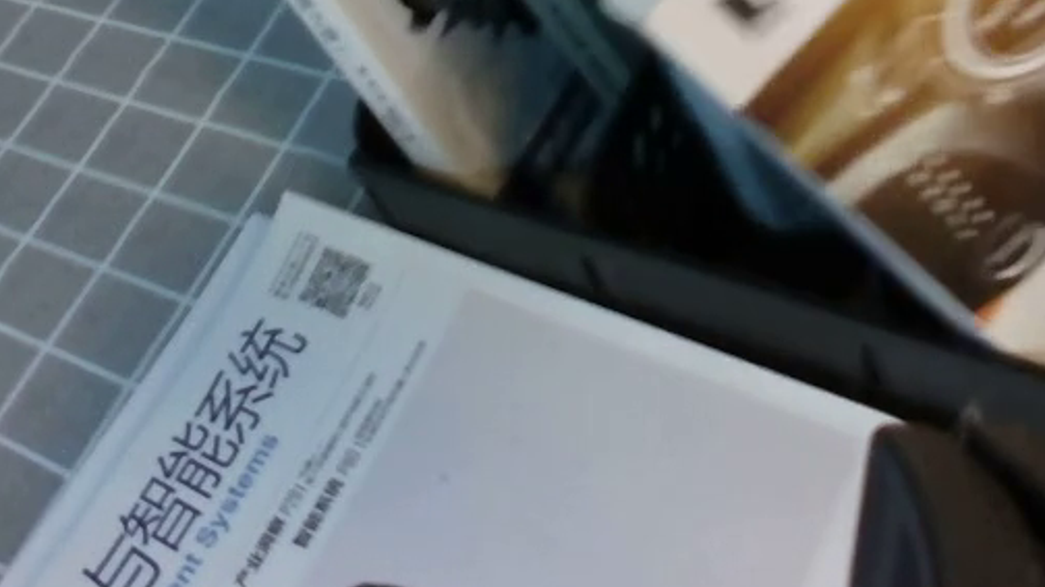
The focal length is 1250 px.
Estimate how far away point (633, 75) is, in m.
0.400
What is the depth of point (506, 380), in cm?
38.9
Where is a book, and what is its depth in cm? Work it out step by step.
Pixel: (403, 442)
Edge pixels: (115, 424), (884, 424)
Size in pixels = 884 − 115 = 769 px
Real size ≈ 24.9 cm
Depth = focal length × real size ÷ size in pixels = 1250 × 24.9 ÷ 769 = 40.5 cm
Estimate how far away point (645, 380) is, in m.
0.374
